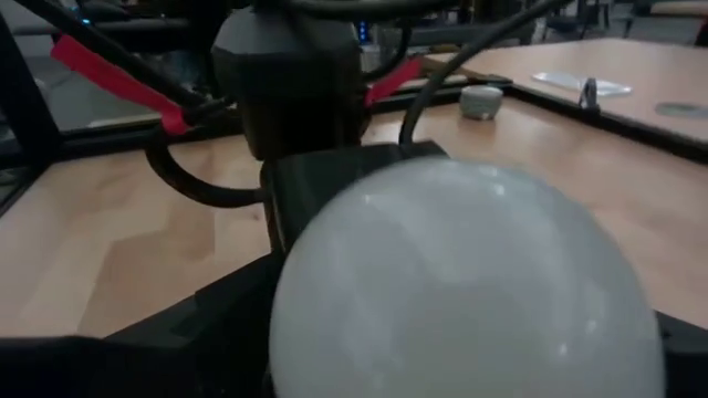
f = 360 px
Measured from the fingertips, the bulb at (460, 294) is 5.5 cm away.
